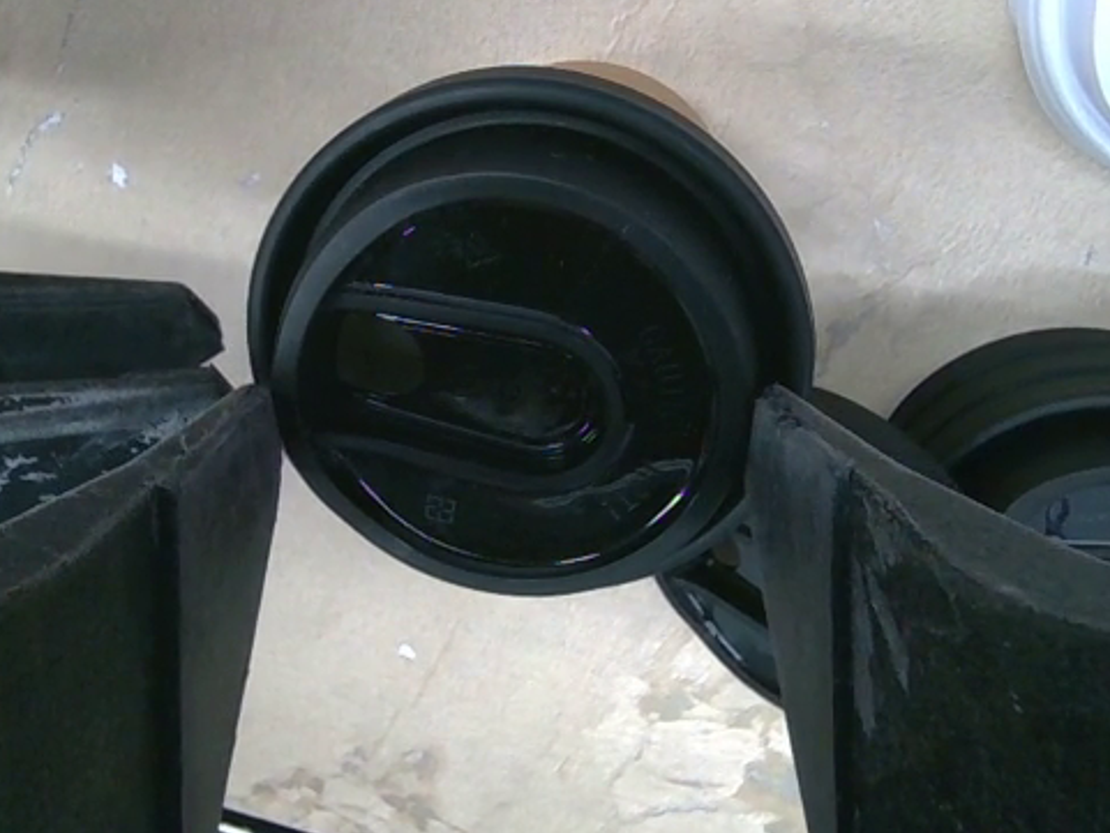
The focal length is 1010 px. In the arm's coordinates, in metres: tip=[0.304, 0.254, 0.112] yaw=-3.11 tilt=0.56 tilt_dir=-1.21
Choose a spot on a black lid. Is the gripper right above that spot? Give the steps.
Black lid: at (529, 317)
Spot straight below the gripper: (513, 406)
Gap right in the image ~ 0.003 m
Gap up in the image ~ 0.017 m
Image right, in the arm's axes = (cos(yaw), sin(yaw)) = (cos(-3.11), sin(-3.11)) = (-1.000, -0.032)
Image up, in the arm's axes = (-sin(yaw), cos(yaw)) = (0.032, -1.000)
Move = gap right * image right + gap up * image up = 0.003 * (-1.000, -0.032) + 0.017 * (0.032, -1.000) = (-0.002, -0.017) m
New position = tip + move = (0.304, 0.254) + (-0.002, -0.017) = (0.302, 0.237) m
Length of the move = sqrt((-0.002)**2 + (-0.017)**2) = 0.017 m
Lined up (within 0.02 m)? 0.017 < 0.02, so yes
